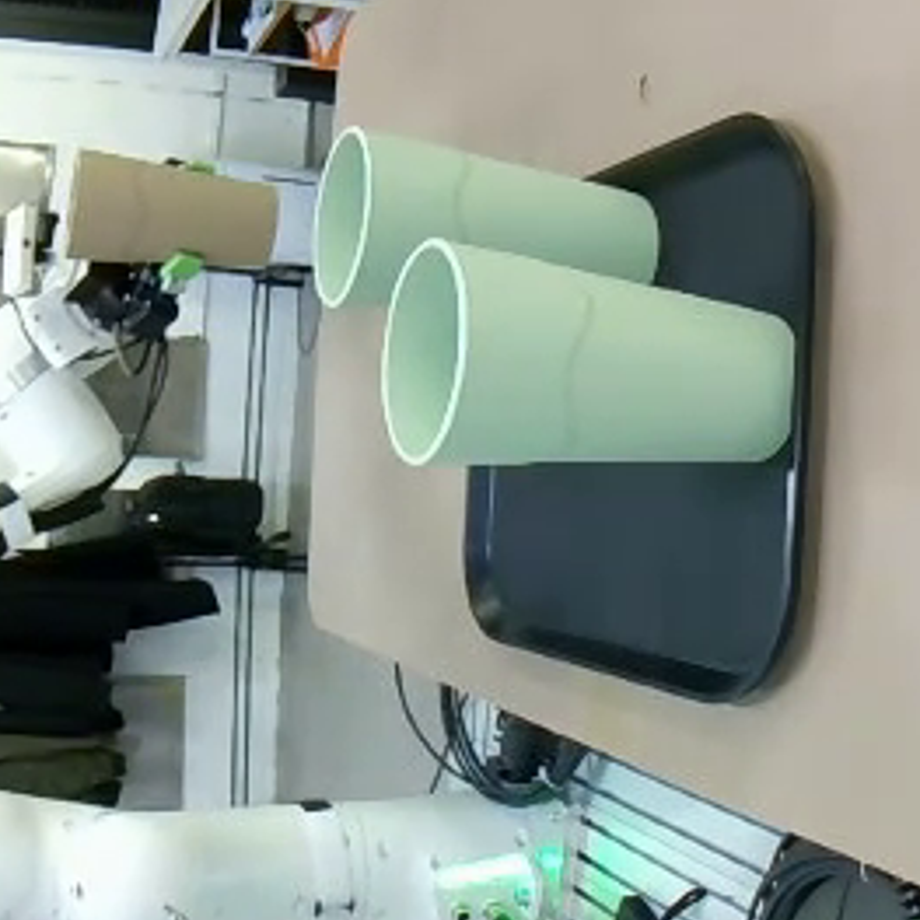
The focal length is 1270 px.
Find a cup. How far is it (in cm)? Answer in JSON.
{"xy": [393, 190], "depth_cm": 54.5}
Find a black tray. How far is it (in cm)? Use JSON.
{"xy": [634, 571], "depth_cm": 64.2}
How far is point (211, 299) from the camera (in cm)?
427.5
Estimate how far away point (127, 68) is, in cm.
397.8
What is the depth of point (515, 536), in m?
0.769
